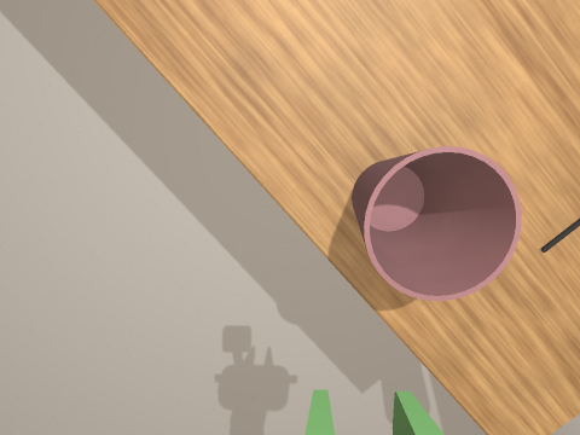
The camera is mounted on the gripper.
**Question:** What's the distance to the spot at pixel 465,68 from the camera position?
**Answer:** 33 cm

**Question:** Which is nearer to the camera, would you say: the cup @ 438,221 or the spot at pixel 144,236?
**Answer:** the cup @ 438,221

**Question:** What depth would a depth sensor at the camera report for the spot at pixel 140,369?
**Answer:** 137 cm

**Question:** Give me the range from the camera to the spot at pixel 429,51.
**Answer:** 33 cm

